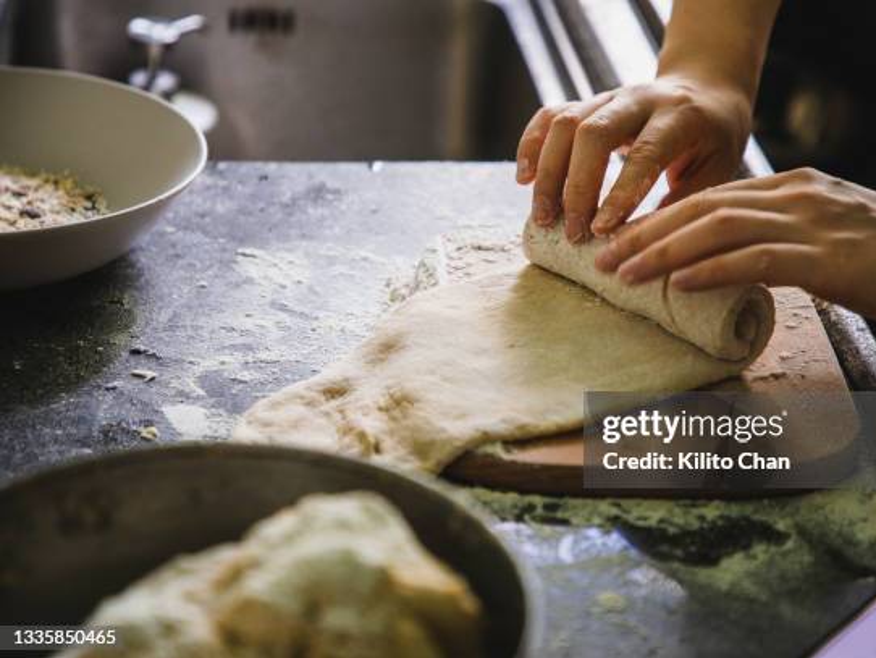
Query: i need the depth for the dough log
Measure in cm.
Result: 103.7
